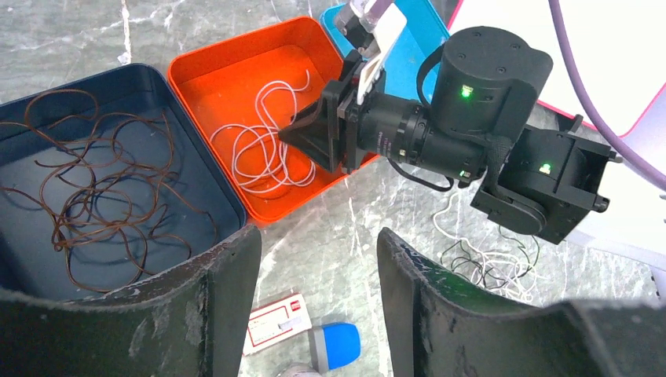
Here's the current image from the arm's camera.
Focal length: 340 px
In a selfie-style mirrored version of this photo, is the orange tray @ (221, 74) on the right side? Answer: yes
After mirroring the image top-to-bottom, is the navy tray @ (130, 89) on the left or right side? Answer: left
